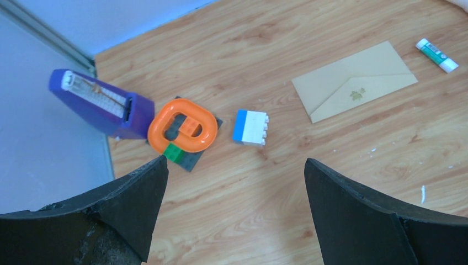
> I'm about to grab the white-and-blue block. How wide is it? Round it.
0.06 metres, roughly.
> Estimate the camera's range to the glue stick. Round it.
I'd say 0.47 metres.
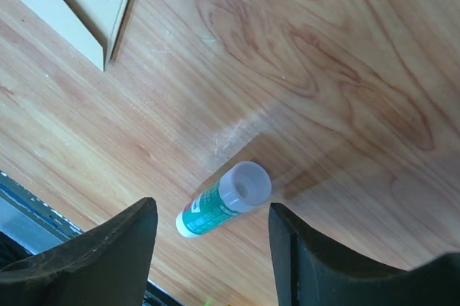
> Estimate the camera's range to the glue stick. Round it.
I'd say 0.13 metres.
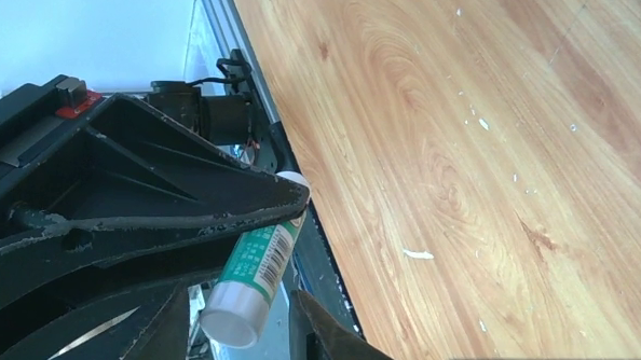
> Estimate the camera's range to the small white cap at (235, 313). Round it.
I'd say 0.14 metres.
